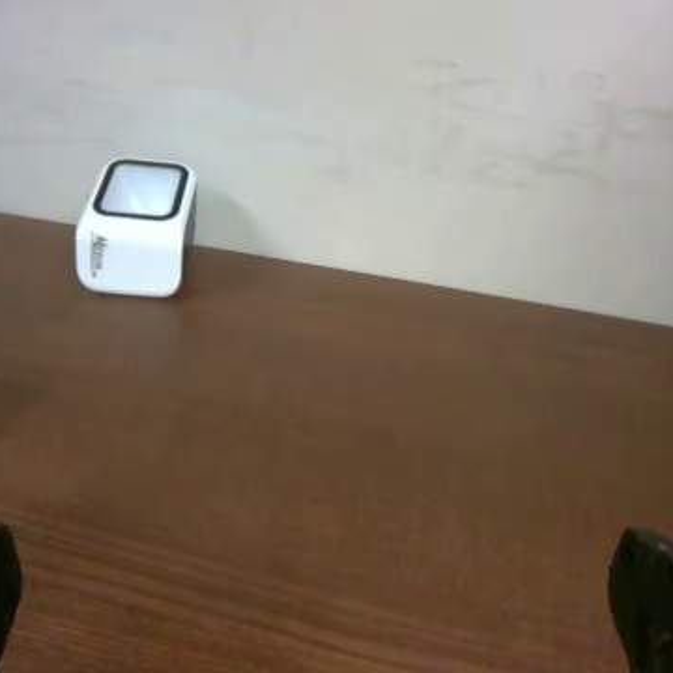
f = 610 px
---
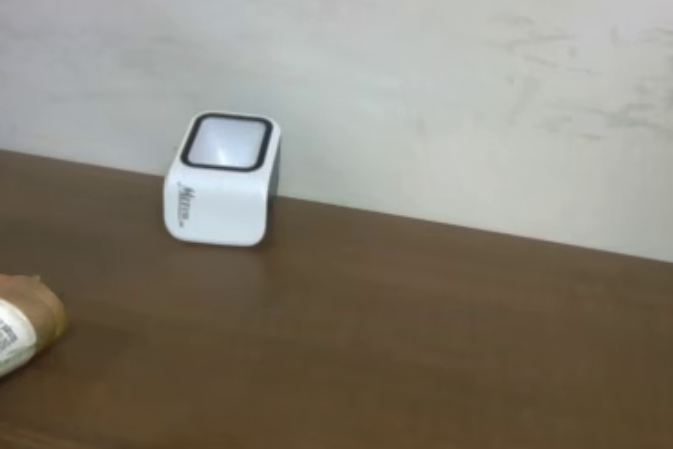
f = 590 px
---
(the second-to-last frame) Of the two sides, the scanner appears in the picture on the left.
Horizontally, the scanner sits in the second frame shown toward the left.
